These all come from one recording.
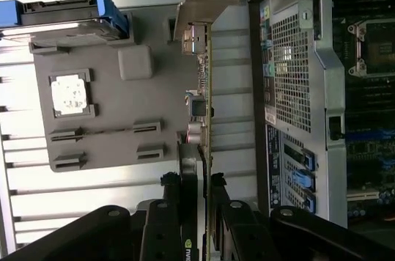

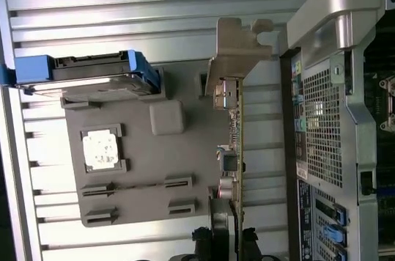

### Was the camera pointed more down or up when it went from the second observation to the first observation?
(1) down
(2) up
(1)

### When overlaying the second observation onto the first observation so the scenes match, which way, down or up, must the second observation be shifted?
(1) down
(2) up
(2)

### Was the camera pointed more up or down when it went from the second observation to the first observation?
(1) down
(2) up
(1)

